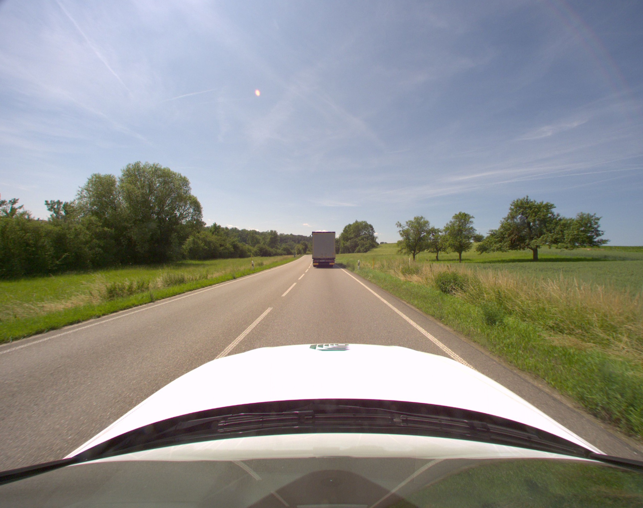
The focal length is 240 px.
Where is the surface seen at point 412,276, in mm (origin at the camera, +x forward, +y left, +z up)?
(11492, -4138, -1138)

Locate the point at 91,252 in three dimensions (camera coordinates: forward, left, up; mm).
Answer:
(25552, 24897, 39)

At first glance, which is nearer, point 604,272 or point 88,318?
point 88,318

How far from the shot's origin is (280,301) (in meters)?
7.74

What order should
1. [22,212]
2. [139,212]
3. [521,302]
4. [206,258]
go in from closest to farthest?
[521,302] < [22,212] < [139,212] < [206,258]

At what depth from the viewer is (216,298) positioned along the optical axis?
8.50m

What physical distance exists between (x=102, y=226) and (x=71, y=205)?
21.1 feet

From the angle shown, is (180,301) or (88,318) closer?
(88,318)

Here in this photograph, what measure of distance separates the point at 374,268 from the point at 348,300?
546 inches

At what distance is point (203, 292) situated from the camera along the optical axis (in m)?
9.73

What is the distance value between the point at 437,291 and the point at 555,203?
29739 millimetres

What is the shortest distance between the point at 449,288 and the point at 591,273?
1409cm

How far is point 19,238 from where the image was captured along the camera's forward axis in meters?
19.2

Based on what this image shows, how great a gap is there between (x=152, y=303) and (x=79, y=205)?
32.1 meters

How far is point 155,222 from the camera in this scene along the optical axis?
3286cm

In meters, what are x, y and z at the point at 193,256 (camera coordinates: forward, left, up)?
(52.29, 28.83, -0.86)

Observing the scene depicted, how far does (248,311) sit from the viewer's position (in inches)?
256

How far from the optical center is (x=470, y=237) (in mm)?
28306

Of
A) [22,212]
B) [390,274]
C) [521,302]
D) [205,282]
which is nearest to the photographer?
[521,302]

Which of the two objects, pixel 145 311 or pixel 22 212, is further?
pixel 22 212

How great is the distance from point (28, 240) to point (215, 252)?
45.9 m

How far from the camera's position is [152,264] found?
117 ft

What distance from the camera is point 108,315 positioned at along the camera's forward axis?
20.5 feet
